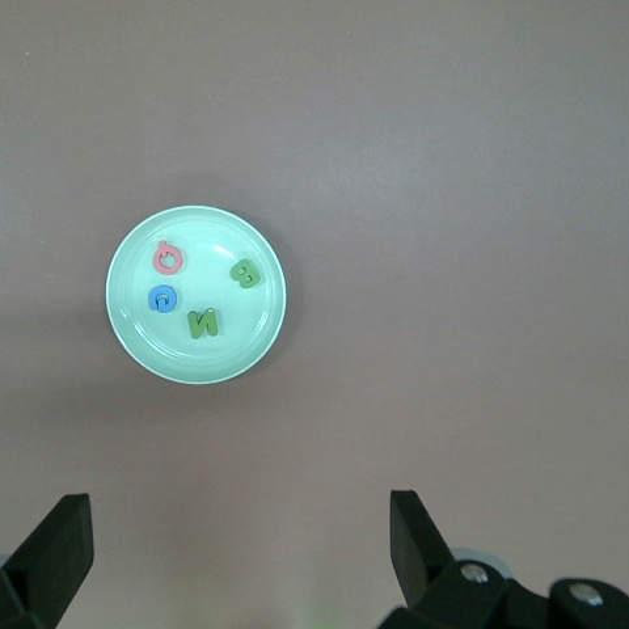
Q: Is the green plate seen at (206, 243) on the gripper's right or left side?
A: left
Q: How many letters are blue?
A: Just one of the letters is blue.
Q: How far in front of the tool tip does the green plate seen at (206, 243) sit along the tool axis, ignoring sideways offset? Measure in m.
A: 0.421
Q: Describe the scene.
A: A round mint-green plate sits on a plain grey-brown surface with a few small colourful letter shapes on it. Dark gripper parts reach in from the bottom corners of the view. The rest of the surface is mostly bare.
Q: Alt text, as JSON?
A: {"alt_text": "Colourful letter shapes on a mint-green plate, seen from above, with black gripper jaws at the bottom edge"}
